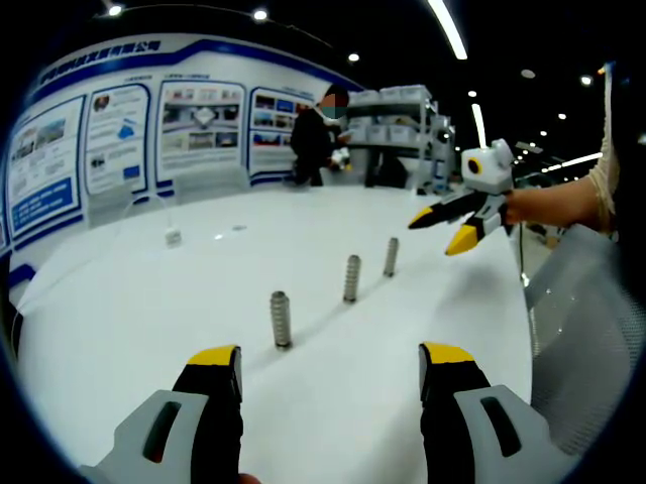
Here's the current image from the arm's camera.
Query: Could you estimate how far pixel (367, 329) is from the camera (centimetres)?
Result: 20.6 centimetres
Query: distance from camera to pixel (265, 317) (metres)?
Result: 0.215 metres
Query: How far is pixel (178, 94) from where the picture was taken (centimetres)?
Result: 123.1 centimetres
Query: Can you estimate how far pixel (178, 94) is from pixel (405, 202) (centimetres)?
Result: 214.7 centimetres
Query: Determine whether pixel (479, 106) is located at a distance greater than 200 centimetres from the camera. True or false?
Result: true
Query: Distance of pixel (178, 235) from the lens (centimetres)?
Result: 36.3 centimetres
